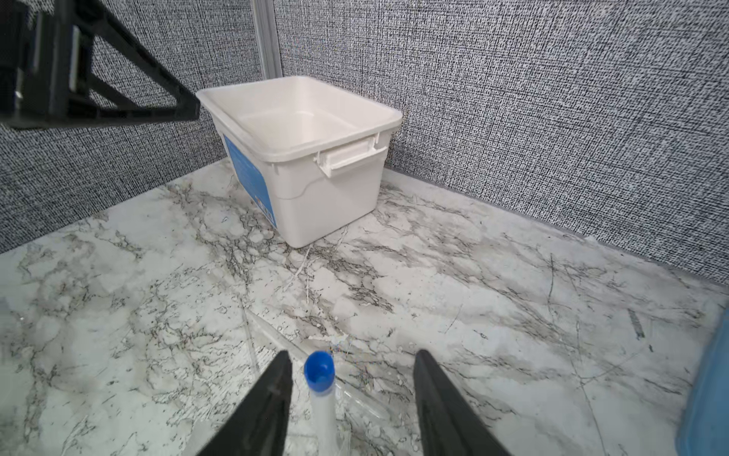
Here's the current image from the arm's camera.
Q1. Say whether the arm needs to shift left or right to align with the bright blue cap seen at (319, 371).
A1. Left.

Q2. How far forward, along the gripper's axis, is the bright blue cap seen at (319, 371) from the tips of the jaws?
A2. Approx. 0.023 m.

